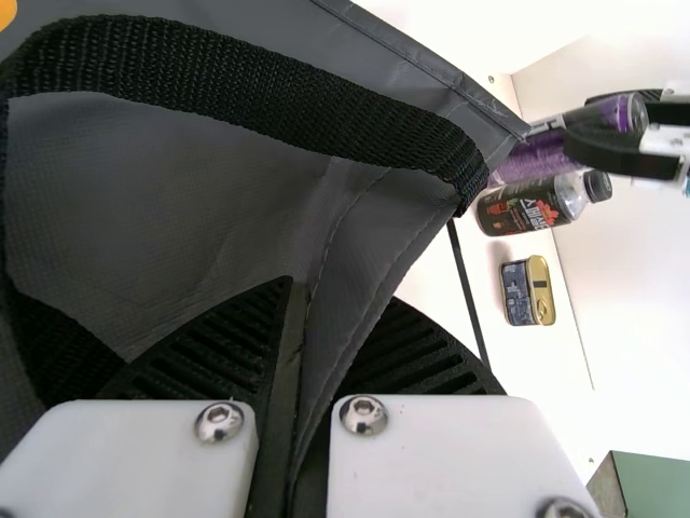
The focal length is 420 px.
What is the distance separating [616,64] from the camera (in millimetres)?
649

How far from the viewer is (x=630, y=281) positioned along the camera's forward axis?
0.66 m

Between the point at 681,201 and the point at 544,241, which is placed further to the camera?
the point at 544,241

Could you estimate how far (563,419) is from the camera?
2.101 ft

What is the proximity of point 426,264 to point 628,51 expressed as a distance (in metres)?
0.48

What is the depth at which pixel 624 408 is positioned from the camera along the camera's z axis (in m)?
0.68

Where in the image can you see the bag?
(368, 226)

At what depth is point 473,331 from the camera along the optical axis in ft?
1.77

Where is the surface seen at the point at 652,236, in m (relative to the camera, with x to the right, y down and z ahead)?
(0.469, -0.024, 0.634)

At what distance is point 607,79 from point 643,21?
8.5 centimetres

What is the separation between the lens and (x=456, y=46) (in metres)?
0.61

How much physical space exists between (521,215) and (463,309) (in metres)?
0.14

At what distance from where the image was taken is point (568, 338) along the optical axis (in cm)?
70.5

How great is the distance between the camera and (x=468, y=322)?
1.758 ft

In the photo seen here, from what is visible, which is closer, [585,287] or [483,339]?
[483,339]

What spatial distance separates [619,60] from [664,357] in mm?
463

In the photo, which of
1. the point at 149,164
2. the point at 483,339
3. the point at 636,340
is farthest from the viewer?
the point at 636,340

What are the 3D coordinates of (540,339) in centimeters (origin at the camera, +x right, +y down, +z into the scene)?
(30.1, 13.4, 64.4)
